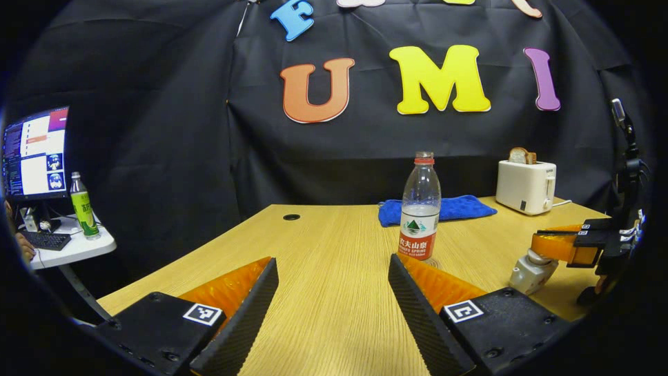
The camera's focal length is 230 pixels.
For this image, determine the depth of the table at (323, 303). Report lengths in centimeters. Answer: Around 25.5 cm
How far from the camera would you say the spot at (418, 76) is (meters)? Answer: Around 0.590 m
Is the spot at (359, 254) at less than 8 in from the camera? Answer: No
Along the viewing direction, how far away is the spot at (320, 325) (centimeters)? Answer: Around 21.2 cm
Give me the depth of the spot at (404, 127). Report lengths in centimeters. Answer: Around 63.1 cm
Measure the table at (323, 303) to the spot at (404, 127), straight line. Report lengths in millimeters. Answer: Around 585 mm
